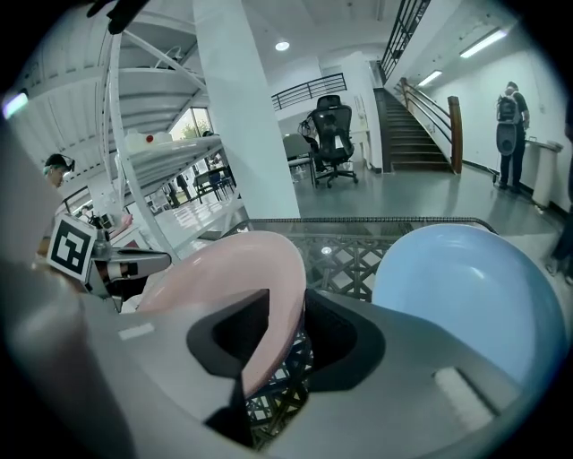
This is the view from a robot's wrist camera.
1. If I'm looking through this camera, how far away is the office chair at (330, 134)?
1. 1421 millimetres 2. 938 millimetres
1
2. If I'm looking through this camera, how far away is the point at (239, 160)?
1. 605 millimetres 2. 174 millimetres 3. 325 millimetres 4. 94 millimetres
1
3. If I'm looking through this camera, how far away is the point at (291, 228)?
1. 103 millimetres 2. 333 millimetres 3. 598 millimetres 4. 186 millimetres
2
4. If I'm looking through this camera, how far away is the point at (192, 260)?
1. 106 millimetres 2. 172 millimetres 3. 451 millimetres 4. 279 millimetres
2
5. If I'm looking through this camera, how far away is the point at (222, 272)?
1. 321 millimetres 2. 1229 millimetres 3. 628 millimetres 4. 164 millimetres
4
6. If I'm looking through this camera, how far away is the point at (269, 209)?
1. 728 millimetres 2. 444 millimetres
1
